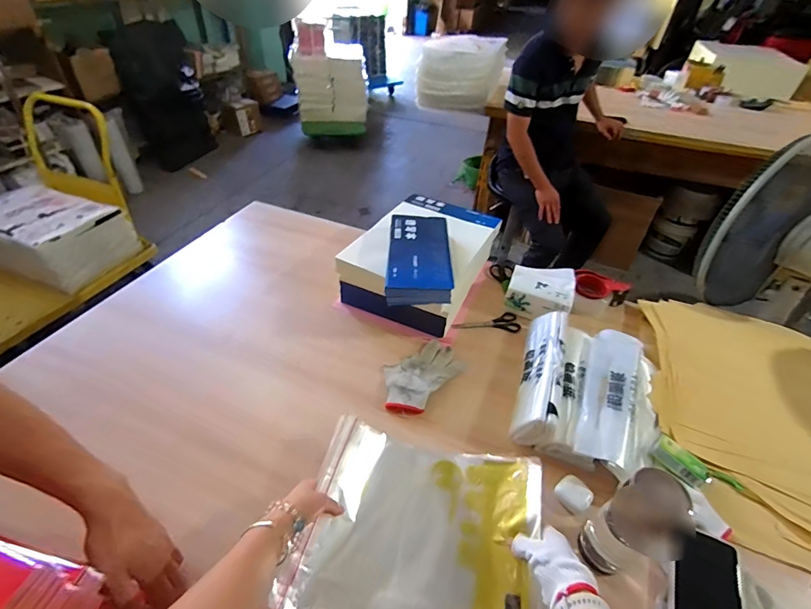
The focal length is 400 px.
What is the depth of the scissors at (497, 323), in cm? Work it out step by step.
Edges: (454, 324), (521, 329)
Real size across the line of sight: about 15.4 cm
Apparent size = sqrt((521 - 454)^2 + (329 - 324)^2) = 67 px
Depth = focal length * real size / apparent size = 400 * 15.4 / 67 = 91.9 cm
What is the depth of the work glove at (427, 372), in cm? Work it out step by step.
Edges: (384, 405), (461, 363)
Real size across the line of sight: about 17.2 cm
Apparent size = sqrt((461 - 384)^2 + (405 - 363)^2) = 88 px
Depth = focal length * real size / apparent size = 400 * 17.2 / 88 = 78.2 cm
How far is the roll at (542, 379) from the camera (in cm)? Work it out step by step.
Edges: (555, 311), (529, 447)
Real size across the line of sight: about 26.6 cm
Apparent size = sqrt((555 - 529)^2 + (447 - 311)^2) = 138 px
Depth = focal length * real size / apparent size = 400 * 26.6 / 138 = 77.1 cm
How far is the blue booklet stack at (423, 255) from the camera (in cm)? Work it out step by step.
Edges: (415, 216), (415, 305)
Real size across the line of sight: about 19.2 cm
Apparent size = 305 - 216 = 89 px
Depth = focal length * real size / apparent size = 400 * 19.2 / 89 = 86.3 cm
